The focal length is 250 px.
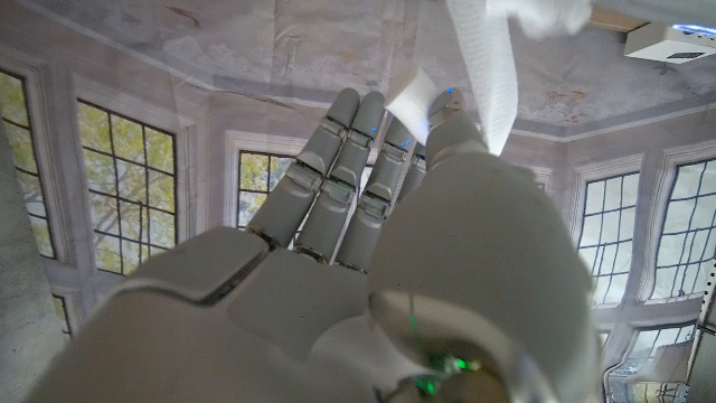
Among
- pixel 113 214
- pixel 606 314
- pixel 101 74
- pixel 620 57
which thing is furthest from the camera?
pixel 606 314

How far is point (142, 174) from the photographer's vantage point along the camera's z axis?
0.465 meters

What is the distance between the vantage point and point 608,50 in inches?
21.03

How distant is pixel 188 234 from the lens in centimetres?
48.6

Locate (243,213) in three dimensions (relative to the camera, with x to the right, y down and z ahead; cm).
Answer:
(-23.2, 0.6, 48.4)

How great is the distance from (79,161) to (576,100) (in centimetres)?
99.2

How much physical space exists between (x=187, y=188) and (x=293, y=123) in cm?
23.2

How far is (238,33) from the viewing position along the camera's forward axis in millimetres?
442

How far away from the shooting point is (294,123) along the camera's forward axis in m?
0.467

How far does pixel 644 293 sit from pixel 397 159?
83.9 cm

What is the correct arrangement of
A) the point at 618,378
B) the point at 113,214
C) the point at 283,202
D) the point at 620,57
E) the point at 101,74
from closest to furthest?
the point at 283,202 → the point at 101,74 → the point at 113,214 → the point at 620,57 → the point at 618,378

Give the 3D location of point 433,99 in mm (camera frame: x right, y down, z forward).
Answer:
(36, -51, 125)

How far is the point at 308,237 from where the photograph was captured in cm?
10.2

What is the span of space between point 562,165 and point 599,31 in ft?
0.872

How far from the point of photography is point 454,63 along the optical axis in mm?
487

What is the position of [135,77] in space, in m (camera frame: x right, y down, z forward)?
(-0.395, -0.213, 0.434)

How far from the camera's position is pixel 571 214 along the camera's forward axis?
553 mm

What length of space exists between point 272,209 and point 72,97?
1.990 feet

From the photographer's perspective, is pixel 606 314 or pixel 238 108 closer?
pixel 238 108

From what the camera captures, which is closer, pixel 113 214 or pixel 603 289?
pixel 113 214

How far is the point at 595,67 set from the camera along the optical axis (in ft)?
1.757

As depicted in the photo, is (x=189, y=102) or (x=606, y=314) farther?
(x=606, y=314)

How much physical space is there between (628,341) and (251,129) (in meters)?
0.996
